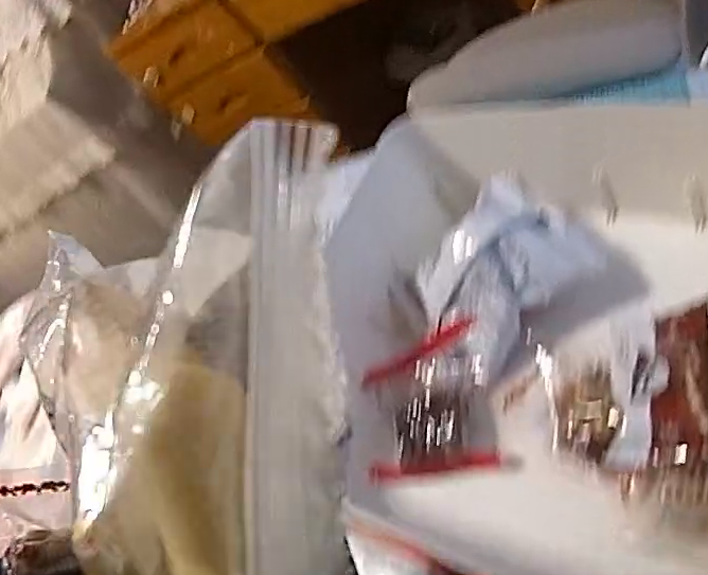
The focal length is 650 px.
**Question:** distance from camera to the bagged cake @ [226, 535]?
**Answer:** around 2.9 inches

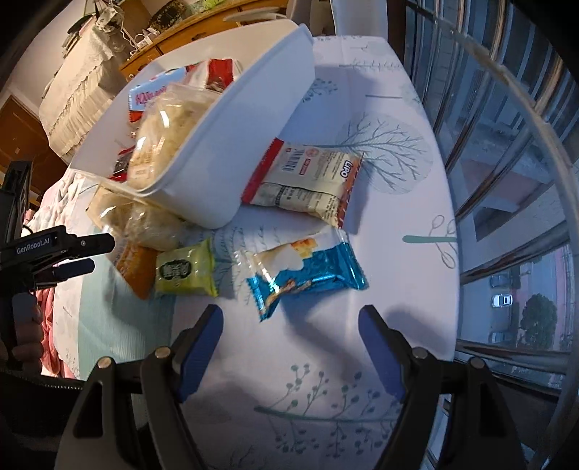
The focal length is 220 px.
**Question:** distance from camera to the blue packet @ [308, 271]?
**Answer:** around 5.2 inches

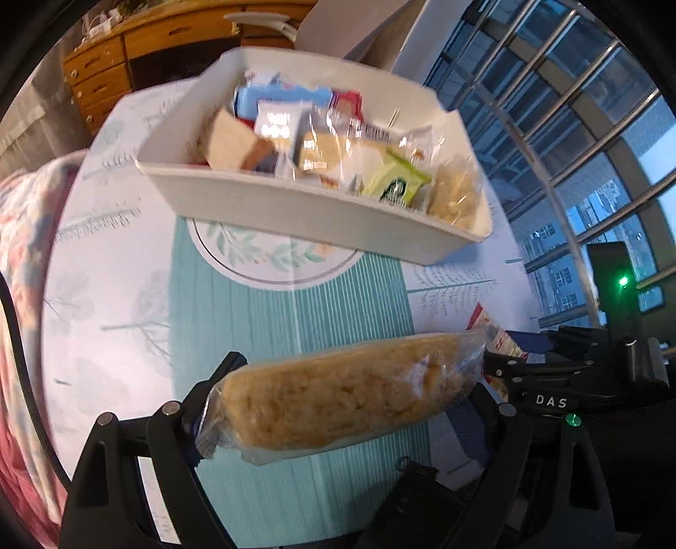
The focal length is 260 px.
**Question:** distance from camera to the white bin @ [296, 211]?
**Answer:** around 7.9 inches

